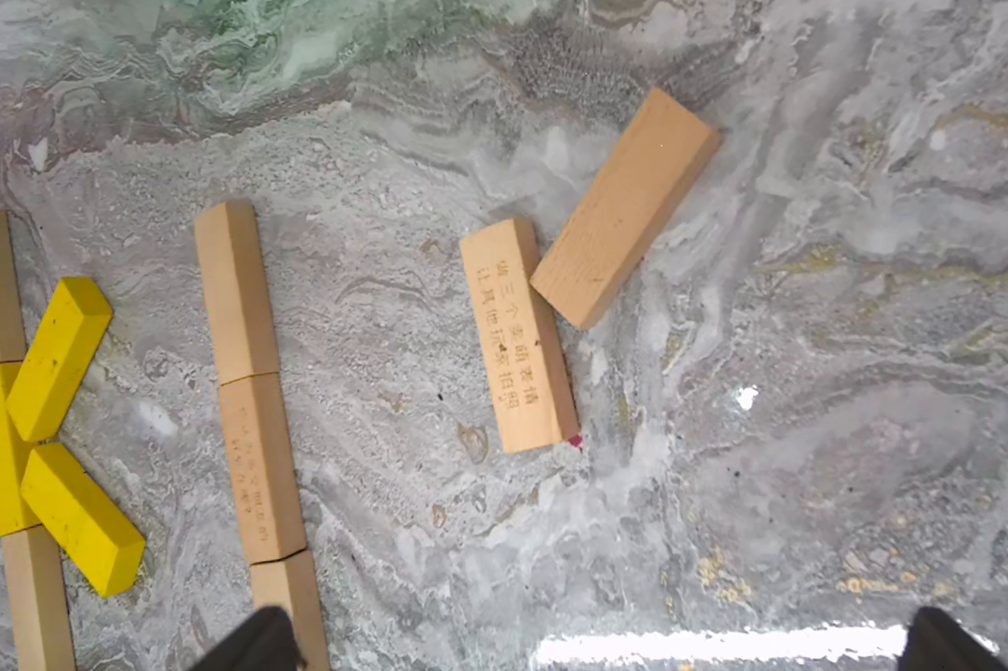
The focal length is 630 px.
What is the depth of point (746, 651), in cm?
20.1
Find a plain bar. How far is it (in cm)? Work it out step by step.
Pixel: (625, 209)
Edge pixels: (555, 310), (690, 111)
Span in pixels = √((690 - 555)² + (310 - 111)²) = 240 px
Physical span ≈ 7.4 cm
Distance = focal length · physical span / span in pixels = 630 · 7.4 / 240 = 19.4 cm
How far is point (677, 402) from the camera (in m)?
0.21
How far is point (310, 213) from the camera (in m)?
0.28
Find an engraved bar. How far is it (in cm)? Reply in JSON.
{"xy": [518, 335], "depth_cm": 21.9}
